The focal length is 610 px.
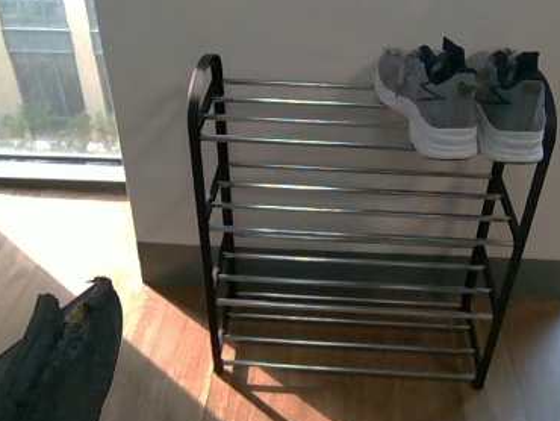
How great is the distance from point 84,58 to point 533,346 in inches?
45.23

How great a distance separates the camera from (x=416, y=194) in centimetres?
103.4

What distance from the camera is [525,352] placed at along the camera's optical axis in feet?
3.537

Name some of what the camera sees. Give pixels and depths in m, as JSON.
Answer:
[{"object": "sneakers", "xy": [436, 103], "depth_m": 0.749}]

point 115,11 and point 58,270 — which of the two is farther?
point 58,270

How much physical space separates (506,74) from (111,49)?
584 millimetres

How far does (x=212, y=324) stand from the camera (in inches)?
41.60

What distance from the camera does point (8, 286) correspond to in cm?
128.0

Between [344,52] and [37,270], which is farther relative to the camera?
[37,270]

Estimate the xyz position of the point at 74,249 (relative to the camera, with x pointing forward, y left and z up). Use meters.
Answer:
(1.380, 0.458, -0.085)

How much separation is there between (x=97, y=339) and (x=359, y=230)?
1034 millimetres

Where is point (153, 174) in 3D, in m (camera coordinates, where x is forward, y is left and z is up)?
(1.067, 0.220, 0.063)

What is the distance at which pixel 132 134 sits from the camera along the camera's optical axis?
3.356ft

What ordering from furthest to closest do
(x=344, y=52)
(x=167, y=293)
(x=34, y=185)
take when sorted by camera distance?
(x=34, y=185) → (x=167, y=293) → (x=344, y=52)

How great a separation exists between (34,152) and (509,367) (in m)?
1.244

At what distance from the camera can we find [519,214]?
1.041m

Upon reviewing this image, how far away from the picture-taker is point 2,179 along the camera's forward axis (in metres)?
1.585

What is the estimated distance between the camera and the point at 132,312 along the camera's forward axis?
1204 millimetres
